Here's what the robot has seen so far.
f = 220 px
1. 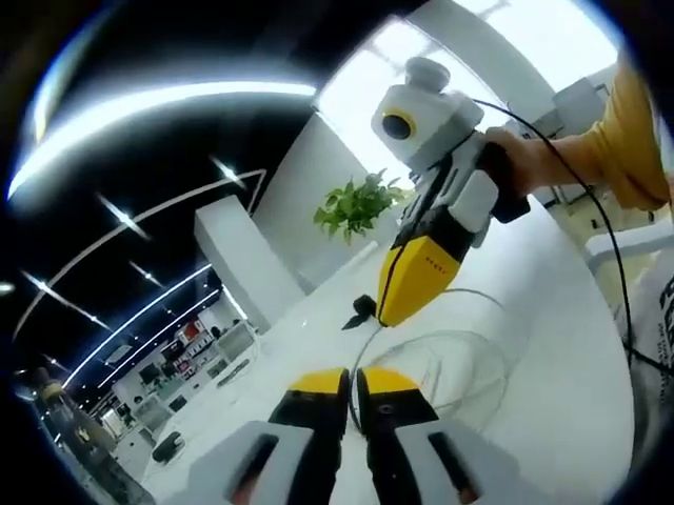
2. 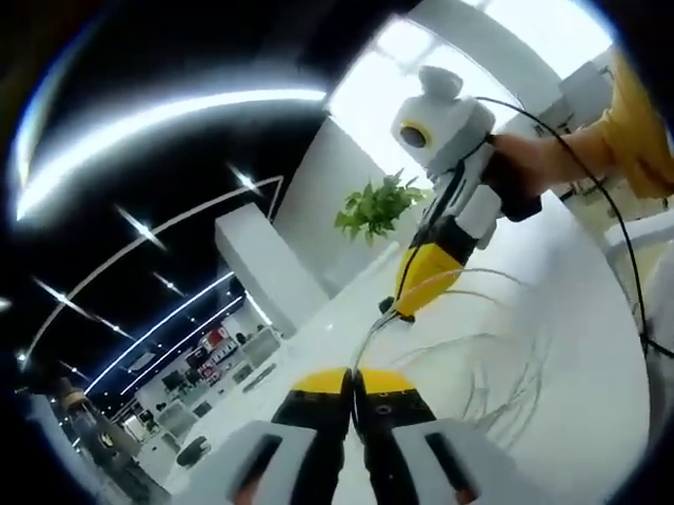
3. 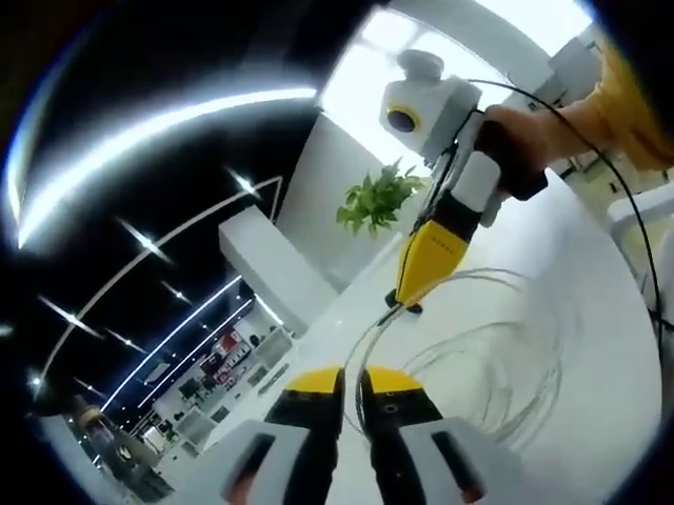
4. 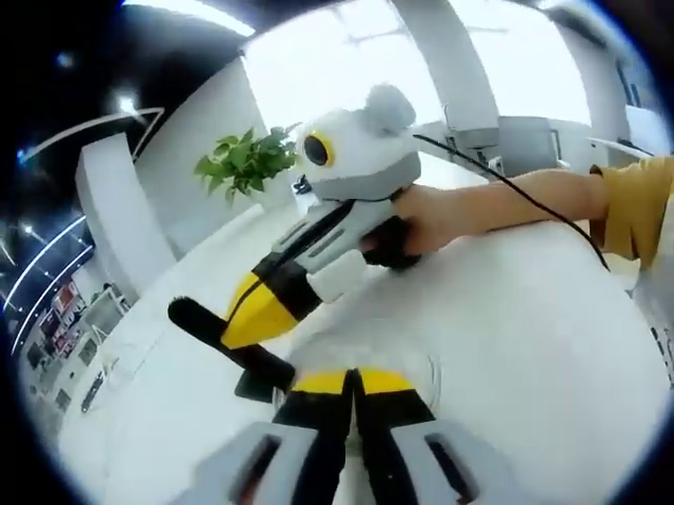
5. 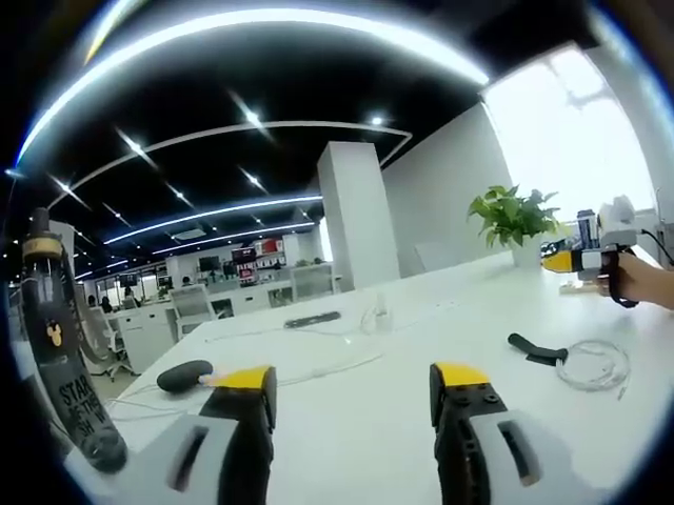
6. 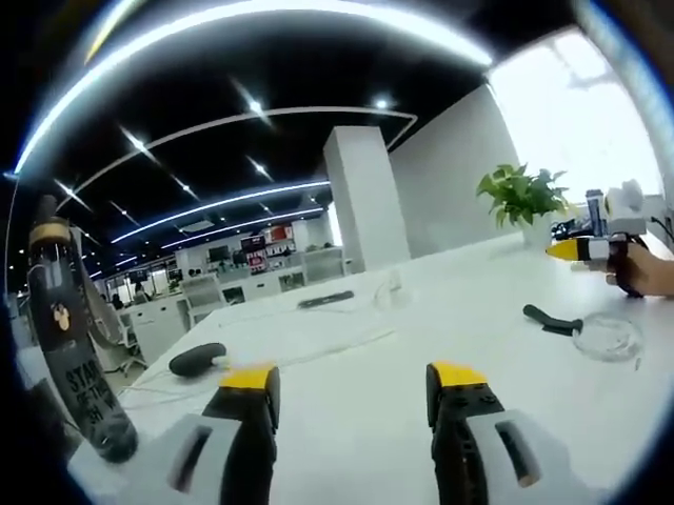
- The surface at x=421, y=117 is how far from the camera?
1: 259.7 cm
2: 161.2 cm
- 1: 259.7 cm
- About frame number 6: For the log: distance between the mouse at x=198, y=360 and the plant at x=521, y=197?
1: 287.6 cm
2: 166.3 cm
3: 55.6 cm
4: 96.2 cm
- 4: 96.2 cm
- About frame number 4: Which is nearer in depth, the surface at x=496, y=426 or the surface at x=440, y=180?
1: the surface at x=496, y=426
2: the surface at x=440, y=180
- 1: the surface at x=496, y=426
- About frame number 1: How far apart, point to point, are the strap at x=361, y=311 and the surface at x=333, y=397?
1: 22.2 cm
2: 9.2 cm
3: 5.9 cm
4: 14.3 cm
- 1: 22.2 cm
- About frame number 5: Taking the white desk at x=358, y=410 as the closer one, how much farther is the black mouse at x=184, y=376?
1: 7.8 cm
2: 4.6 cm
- 2: 4.6 cm
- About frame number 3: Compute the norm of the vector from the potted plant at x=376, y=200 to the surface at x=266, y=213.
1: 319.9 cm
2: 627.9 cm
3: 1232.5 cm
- 1: 319.9 cm
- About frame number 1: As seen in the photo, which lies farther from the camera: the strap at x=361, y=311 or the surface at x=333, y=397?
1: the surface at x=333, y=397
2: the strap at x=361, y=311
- 2: the strap at x=361, y=311
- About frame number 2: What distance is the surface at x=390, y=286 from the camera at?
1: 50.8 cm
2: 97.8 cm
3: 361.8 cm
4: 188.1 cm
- 1: 50.8 cm
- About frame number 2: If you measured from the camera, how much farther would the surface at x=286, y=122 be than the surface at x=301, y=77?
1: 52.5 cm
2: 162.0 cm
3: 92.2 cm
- 1: 52.5 cm
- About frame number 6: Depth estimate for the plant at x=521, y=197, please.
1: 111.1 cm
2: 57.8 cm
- 2: 57.8 cm
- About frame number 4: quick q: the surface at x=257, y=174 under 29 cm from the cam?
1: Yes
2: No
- 2: No
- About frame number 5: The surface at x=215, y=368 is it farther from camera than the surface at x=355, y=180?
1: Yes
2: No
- 2: No
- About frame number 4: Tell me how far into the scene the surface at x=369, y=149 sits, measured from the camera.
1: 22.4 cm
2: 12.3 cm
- 2: 12.3 cm
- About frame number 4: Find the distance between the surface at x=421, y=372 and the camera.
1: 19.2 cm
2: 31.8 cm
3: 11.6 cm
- 3: 11.6 cm
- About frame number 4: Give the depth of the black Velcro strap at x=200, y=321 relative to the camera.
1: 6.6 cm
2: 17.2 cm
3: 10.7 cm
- 3: 10.7 cm
